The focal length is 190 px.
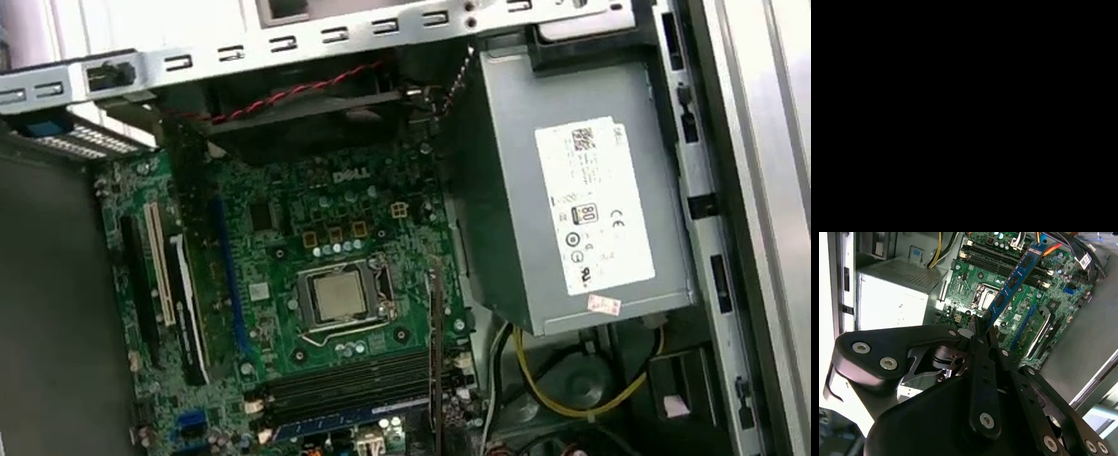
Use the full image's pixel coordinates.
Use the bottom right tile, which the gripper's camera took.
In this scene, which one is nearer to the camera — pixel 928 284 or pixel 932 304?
pixel 928 284

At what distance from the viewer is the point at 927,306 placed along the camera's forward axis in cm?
23.0

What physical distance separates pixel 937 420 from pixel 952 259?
319 millimetres

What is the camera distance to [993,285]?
33.9 cm

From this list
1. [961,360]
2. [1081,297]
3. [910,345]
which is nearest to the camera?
[910,345]

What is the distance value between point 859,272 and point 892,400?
18.5cm

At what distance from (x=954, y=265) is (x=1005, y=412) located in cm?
29.8

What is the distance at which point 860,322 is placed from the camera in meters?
0.23

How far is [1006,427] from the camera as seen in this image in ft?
0.25

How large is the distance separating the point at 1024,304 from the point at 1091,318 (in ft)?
0.37

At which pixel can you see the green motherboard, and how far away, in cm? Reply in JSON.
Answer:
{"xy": [973, 286], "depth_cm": 34.3}

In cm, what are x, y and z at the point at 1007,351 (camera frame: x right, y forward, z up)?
(2.8, 13.8, -0.6)

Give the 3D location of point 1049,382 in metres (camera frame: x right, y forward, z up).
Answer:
(0.165, 0.382, -0.078)

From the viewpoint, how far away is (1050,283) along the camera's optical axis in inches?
12.88

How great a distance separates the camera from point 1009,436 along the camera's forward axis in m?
0.07

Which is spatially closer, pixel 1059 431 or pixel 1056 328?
pixel 1059 431

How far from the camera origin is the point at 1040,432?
0.07 m

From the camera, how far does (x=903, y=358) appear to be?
0.264 feet
